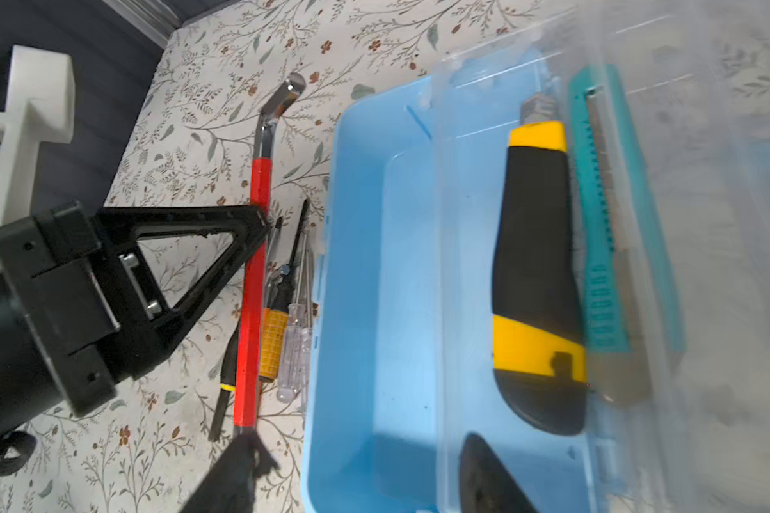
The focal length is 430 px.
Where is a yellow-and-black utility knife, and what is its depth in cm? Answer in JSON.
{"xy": [536, 300], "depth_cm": 19.4}
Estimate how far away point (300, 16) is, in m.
0.564
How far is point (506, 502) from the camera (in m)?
0.072
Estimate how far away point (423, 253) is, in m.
0.336
